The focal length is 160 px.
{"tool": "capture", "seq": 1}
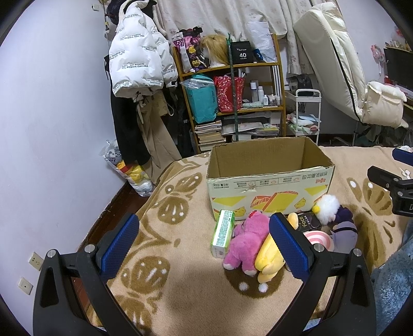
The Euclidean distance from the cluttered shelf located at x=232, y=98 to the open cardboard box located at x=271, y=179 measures 87.9 cm.
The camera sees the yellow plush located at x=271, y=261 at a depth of 18.4 cm.
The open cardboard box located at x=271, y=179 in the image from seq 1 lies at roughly 24.6 cm from the camera.
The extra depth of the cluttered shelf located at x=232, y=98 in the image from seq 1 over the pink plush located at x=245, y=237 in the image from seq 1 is 74.2 cm.
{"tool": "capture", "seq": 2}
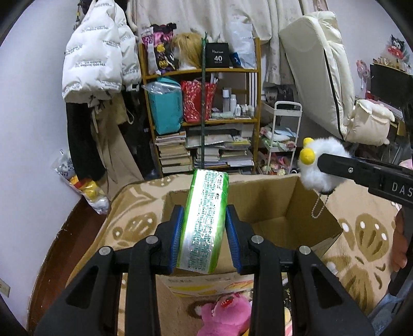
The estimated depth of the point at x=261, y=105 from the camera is 94.1 cm.
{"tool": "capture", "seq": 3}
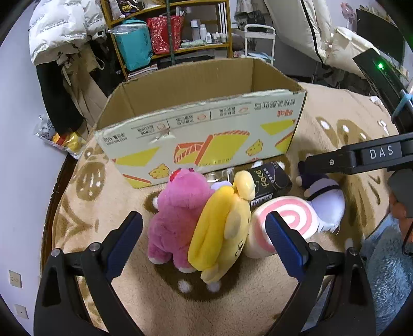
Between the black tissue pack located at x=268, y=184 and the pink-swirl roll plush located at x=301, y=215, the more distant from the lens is the black tissue pack.
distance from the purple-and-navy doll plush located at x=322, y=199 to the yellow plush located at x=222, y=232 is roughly 13.0 cm
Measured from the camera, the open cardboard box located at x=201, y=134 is 16.4 cm away.
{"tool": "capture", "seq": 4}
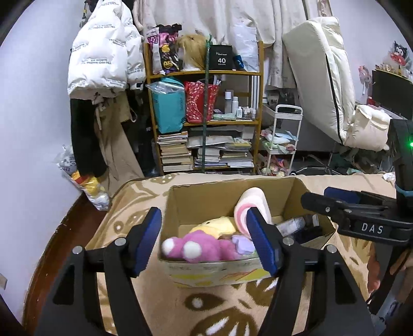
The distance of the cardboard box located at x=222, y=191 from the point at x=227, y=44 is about 98.6 cm.
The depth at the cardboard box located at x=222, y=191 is 27.6 cm.
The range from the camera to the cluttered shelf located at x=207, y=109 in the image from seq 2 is 89.7 cm.
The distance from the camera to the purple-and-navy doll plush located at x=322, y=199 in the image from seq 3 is 14.6 cm.
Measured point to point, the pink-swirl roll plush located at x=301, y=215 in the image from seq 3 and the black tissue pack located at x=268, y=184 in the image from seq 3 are 6.3 cm apart.
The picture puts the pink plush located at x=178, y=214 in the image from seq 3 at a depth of 15.3 cm.
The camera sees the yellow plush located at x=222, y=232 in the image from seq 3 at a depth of 11.4 cm.
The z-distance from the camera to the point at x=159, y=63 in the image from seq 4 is 73.5 cm.
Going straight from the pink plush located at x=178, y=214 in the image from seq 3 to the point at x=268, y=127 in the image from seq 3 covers 14.1 cm.
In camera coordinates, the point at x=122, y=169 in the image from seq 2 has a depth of 92.7 cm.
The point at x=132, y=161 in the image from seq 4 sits 94.0 cm from the camera.
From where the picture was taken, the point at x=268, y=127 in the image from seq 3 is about 17.4 cm away.
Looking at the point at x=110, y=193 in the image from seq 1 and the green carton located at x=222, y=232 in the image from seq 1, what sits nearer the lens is the green carton located at x=222, y=232 in the image from seq 1.
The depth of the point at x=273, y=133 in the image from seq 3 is 18.5 cm.
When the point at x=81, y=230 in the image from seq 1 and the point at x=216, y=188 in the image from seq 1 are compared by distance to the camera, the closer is the point at x=216, y=188 in the image from seq 1.
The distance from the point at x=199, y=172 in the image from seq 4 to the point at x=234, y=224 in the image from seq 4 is 85.1 cm.
